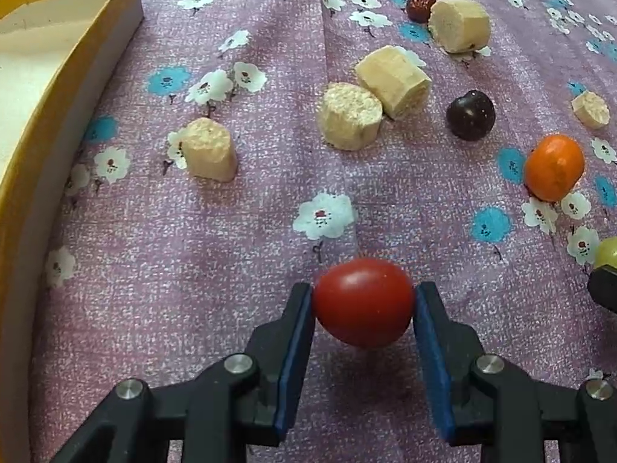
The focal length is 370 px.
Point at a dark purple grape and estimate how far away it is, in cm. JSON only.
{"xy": [469, 115], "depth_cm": 18.2}
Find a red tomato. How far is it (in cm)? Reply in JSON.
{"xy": [362, 298], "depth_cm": 10.6}
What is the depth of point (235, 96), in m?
0.176
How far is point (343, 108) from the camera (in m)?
0.169
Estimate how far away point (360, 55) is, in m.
0.210
